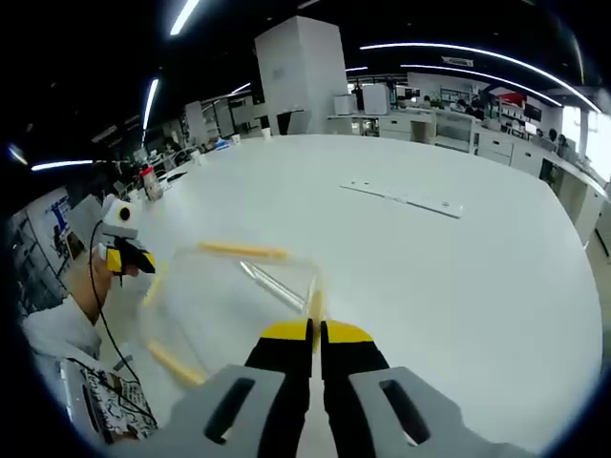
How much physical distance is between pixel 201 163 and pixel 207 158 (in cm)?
18.0

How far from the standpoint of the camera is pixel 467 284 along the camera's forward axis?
215 mm

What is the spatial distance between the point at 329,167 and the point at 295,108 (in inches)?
106.53

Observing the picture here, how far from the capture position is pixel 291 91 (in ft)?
8.279

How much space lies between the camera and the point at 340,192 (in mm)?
474

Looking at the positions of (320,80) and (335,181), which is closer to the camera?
(335,181)

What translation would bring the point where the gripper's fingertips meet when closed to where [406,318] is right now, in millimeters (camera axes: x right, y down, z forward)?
(91, 43, 74)

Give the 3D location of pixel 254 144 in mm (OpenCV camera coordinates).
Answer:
(-465, -652, 1329)

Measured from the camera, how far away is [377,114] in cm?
204.3

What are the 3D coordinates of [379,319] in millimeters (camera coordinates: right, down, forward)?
(71, 99, 209)

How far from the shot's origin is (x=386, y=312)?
0.702 ft

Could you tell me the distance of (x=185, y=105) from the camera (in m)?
4.106

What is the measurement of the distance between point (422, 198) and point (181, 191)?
920 mm

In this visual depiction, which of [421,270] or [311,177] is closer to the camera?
[421,270]

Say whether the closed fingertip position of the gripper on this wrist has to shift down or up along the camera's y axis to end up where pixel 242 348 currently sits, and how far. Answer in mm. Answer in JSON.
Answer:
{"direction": "down", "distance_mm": 81}

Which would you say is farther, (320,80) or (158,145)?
(158,145)

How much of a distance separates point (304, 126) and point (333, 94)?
1626 millimetres

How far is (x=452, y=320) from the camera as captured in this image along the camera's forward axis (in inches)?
7.21

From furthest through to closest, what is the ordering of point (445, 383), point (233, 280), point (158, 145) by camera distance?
point (158, 145) > point (233, 280) > point (445, 383)

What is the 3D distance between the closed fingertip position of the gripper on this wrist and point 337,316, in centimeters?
10.4

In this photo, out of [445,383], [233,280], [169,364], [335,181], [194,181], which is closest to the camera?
[445,383]

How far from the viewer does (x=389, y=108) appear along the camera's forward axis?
202.8 centimetres

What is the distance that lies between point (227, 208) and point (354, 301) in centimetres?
41.9

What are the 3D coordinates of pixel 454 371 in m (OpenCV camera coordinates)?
(0.141, 0.143, 0.133)

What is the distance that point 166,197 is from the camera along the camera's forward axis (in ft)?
2.429

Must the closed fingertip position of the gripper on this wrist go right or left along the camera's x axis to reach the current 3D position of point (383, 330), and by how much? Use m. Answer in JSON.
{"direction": "right", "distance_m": 0.061}

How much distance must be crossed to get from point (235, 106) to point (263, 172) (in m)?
6.265
